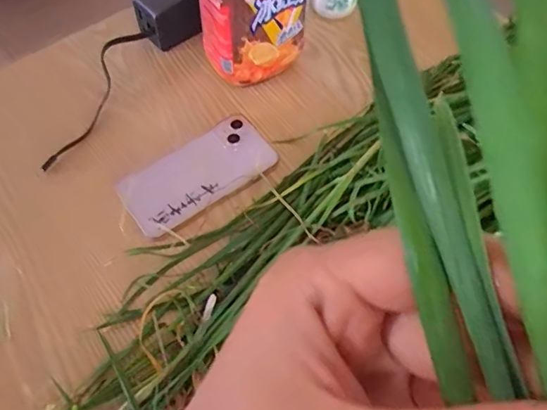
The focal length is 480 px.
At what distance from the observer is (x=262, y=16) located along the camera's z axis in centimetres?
44.0

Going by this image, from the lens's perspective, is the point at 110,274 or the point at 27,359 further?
the point at 110,274

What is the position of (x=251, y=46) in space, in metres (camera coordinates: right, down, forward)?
(-0.022, -0.155, 0.466)

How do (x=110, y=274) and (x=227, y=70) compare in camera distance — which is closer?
(x=110, y=274)

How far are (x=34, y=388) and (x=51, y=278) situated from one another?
88 mm

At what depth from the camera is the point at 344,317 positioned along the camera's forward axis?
10.7cm

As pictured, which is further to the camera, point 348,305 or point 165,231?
point 165,231

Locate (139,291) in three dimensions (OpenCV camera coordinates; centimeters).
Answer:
(-11.3, 7.3, 39.7)

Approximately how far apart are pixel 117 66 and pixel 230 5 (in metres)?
0.17

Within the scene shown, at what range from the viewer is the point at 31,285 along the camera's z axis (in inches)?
15.40

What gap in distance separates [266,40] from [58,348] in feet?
1.09

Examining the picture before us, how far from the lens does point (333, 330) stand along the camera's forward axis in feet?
0.35

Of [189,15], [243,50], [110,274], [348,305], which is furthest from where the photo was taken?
[189,15]

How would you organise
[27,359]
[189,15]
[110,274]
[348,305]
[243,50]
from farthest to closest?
[189,15] → [243,50] → [110,274] → [27,359] → [348,305]

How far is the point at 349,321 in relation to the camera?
107 millimetres

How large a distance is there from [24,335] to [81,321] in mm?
47

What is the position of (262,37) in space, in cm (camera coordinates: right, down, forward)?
(-1.1, -16.1, 46.2)

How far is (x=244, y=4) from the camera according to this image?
1.367 ft

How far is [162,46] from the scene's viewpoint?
1.778 ft

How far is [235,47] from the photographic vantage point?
1.518ft

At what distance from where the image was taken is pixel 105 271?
1.315 ft

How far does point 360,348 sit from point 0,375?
34.9 centimetres

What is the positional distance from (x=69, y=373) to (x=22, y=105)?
30.1 centimetres
